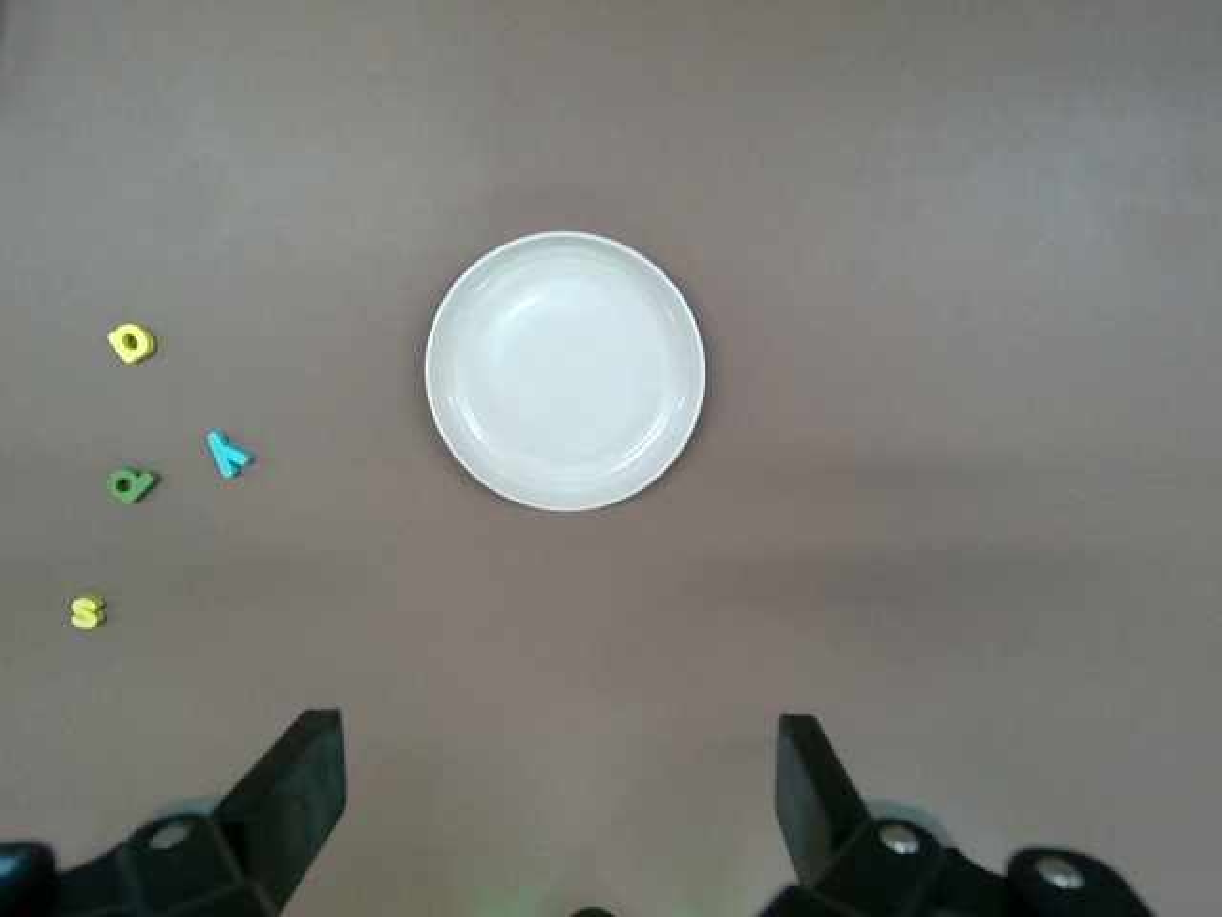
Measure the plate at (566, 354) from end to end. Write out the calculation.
Real span ≈ 20.0 cm
Edges: (565, 232), (565, 511)
Apparent span = 511 − 232 = 279 px
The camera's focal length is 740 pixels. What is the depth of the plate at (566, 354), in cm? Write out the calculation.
Distance from the camera = focal length × real span ÷ apparent span = 740 × 20.0 ÷ 279 = 53.0 cm
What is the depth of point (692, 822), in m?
0.635
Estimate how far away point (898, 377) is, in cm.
55.2
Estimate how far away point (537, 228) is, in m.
0.525
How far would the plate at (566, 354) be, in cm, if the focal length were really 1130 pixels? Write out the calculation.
Distance from the camera = focal length × real span ÷ apparent span = 1130 × 20.0 ÷ 279 = 81.0 cm
